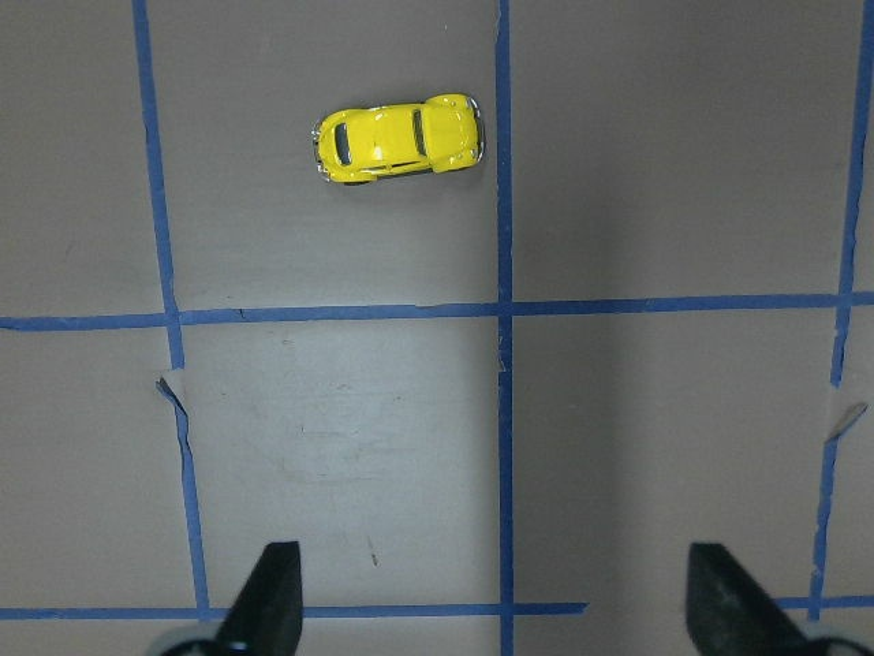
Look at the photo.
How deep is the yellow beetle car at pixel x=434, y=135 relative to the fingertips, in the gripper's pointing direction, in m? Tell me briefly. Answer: The axial distance from the jaws to the yellow beetle car at pixel x=434, y=135 is 0.264m.
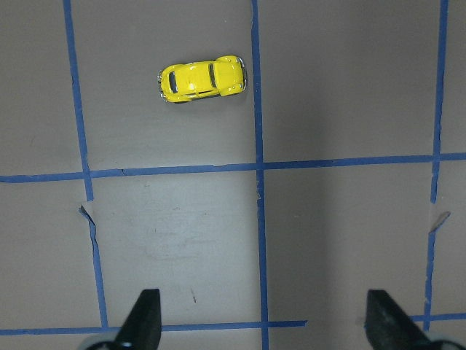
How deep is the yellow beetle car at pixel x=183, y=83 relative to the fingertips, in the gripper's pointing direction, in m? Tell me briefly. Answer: The axial distance from the jaws to the yellow beetle car at pixel x=183, y=83 is 0.275m.
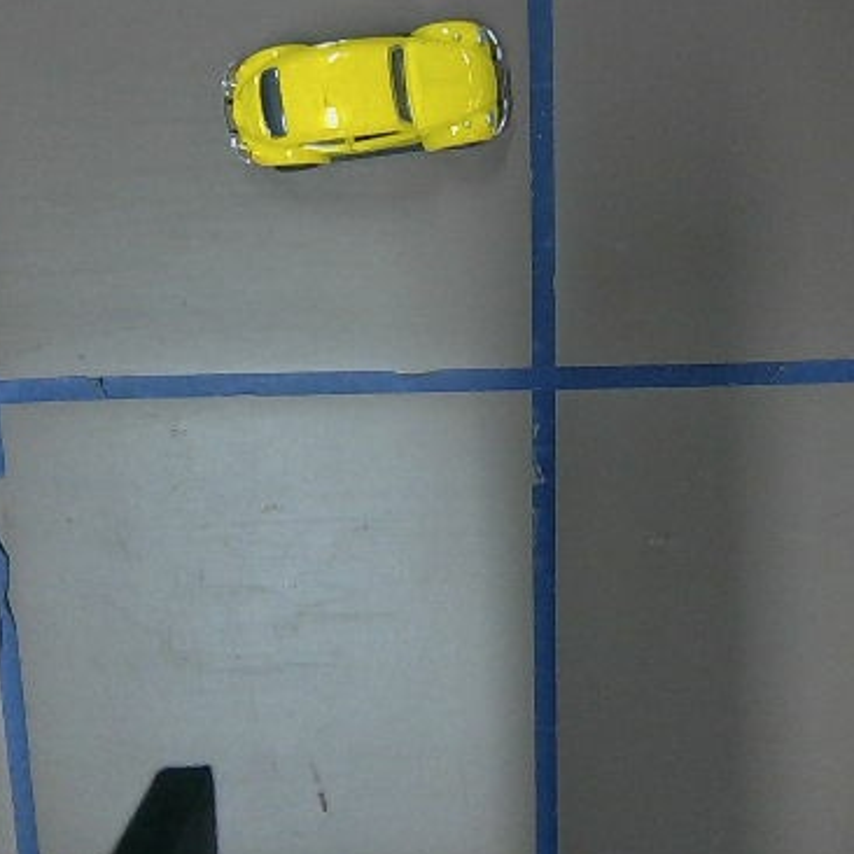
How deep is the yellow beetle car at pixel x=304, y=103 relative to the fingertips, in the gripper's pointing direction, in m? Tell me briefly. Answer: The axial distance from the jaws to the yellow beetle car at pixel x=304, y=103 is 0.274m.
